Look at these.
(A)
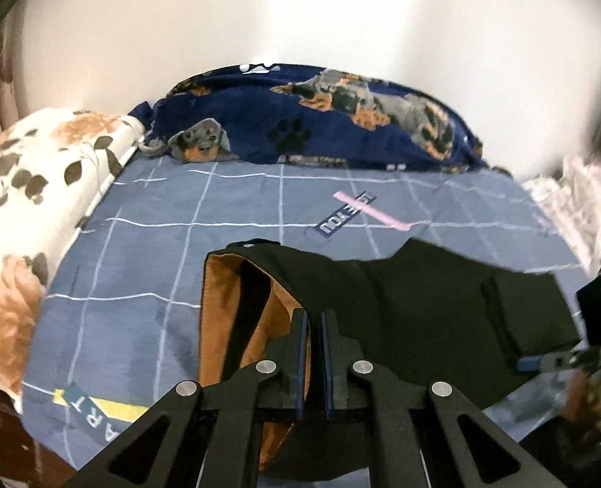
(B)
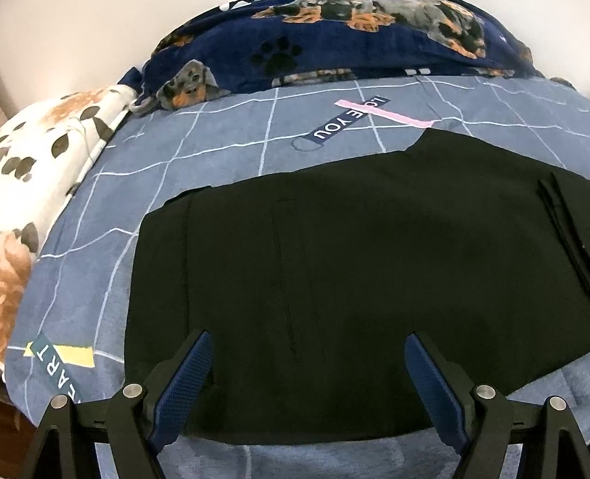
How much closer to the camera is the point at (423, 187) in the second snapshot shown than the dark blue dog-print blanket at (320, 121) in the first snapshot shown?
23.0 centimeters

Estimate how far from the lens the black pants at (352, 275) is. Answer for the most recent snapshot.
17.0 centimeters

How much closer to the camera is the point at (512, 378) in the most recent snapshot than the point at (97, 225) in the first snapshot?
19.1 centimeters

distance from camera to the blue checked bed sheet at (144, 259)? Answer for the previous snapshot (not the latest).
28.1 centimeters

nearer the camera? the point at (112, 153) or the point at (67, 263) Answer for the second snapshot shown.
the point at (67, 263)

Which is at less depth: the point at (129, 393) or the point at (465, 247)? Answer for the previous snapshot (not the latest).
the point at (129, 393)

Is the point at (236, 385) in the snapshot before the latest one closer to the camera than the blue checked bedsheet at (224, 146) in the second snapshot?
yes

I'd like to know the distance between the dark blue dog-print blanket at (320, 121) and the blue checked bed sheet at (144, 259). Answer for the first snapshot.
37.0 centimeters

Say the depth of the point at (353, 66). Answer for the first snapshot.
50.9 centimeters

